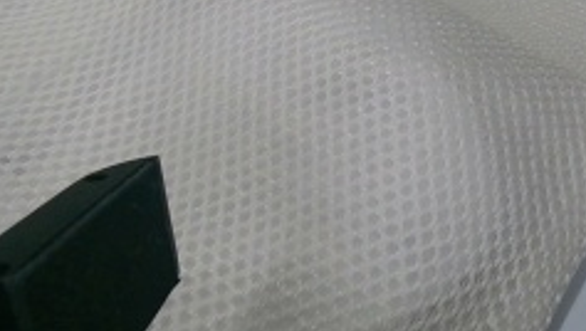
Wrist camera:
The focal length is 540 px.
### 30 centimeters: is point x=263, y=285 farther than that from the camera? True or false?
false

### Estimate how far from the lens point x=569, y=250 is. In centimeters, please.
12.8 centimeters

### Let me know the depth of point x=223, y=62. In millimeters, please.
173 millimeters

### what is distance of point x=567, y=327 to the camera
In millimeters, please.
130 millimeters

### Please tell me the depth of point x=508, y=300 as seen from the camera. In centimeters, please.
12.1 centimeters

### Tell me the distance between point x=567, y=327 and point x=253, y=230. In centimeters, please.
8.7 centimeters

